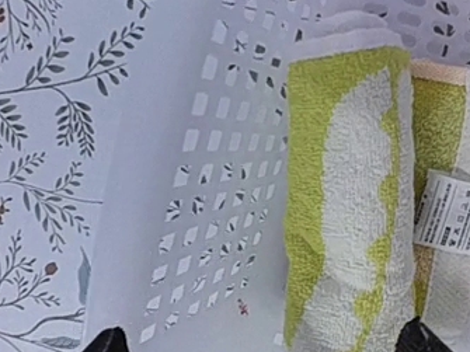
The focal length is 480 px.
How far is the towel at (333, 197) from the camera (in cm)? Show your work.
True size ≈ 4.3 cm
Endpoints: (289, 197), (411, 197)
Size in pixels = 411 - 289 = 122 px
Distance = focal length * true size / size in pixels = 480 * 4.3 / 122 = 16.9 cm
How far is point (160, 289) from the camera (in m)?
0.135
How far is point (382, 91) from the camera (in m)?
0.151
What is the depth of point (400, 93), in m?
0.155
